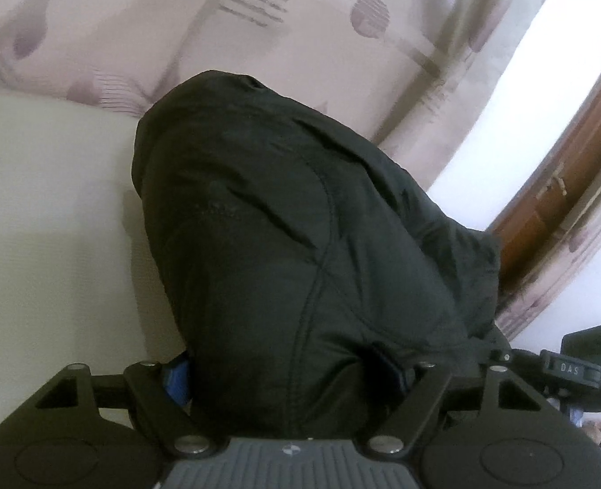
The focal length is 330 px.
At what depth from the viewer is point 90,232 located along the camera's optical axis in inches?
9.39

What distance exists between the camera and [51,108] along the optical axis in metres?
0.34

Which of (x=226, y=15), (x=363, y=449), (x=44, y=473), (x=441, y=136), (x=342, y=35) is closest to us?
(x=44, y=473)

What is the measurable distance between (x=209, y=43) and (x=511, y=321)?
1.64m

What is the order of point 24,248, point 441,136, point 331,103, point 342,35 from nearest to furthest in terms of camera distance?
1. point 24,248
2. point 342,35
3. point 331,103
4. point 441,136

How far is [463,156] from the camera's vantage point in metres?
0.71

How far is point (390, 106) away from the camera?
57.6 centimetres

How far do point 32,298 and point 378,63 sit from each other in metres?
0.58

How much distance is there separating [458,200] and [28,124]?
0.93m

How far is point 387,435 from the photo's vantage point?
0.06 meters

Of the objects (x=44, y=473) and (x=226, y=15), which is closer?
(x=44, y=473)

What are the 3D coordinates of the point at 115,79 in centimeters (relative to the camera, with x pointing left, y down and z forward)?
(25.4, -23.6, 36.5)

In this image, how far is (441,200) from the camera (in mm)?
805

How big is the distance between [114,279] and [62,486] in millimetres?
213

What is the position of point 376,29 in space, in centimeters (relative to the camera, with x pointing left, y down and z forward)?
(-13.0, -35.7, 45.0)

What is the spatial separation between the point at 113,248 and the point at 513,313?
1.60 meters

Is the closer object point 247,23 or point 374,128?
point 247,23

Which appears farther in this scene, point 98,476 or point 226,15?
point 226,15

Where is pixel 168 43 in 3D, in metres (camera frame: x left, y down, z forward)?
(0.171, -0.273, 0.356)

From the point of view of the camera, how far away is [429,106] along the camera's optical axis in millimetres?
538

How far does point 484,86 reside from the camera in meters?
0.57

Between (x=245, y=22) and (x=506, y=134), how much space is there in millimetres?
694

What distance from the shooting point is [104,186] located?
0.29m
